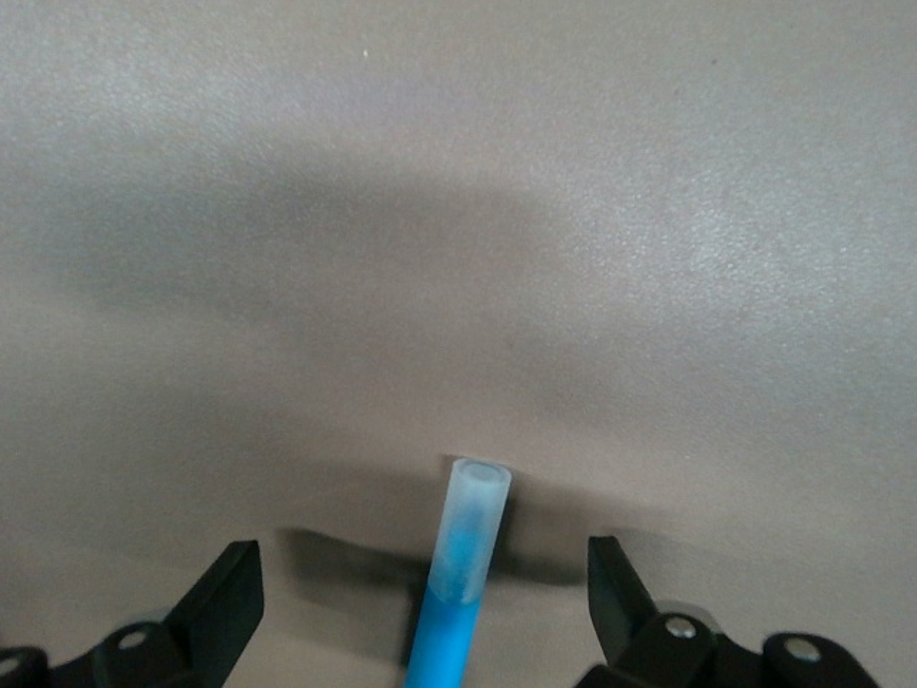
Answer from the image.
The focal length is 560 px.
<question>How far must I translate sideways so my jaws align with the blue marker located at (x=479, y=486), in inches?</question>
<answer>0.6 in right.</answer>
